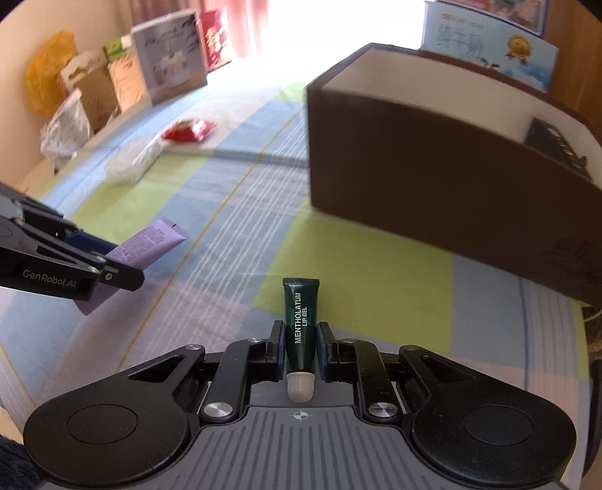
Query: Estimate how far from the lens the green lip gel tube at <301, 324> is. [centimetres] Return JSON.
Result: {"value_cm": 14.1}
Query: Depth check: is the spot at pixel <157, 239> in front of the brown box at <452, 181> from the camera's point of view? Return JSON.
Result: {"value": false}
Query: Which object lies further away from the lens, the spot at pixel <505, 270> or the spot at pixel <363, 87>? Return JSON.
Result: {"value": "spot at pixel <363, 87>"}
Query: From the camera, how far is the spot at pixel <175, 324> (centimetres)? Return JSON.
Result: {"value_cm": 19.8}
